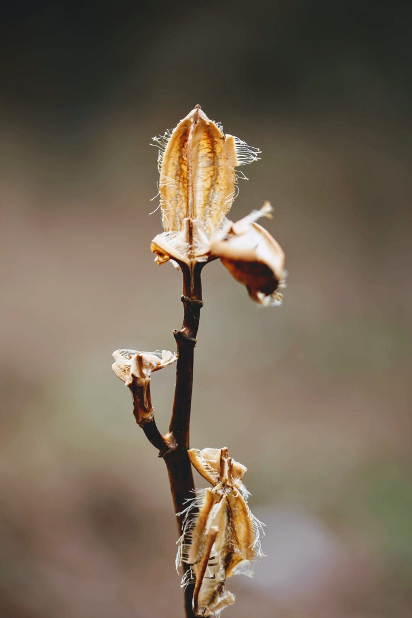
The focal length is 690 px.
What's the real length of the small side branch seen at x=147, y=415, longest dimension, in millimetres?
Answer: 18 millimetres
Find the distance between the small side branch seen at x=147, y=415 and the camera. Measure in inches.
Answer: 5.8 inches
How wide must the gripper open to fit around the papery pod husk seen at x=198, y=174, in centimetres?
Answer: 1.7 centimetres
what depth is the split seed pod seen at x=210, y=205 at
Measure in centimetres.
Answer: 15.3 centimetres
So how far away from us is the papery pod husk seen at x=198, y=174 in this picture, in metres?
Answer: 0.154 metres
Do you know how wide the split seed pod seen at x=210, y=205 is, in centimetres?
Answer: 3.0 centimetres
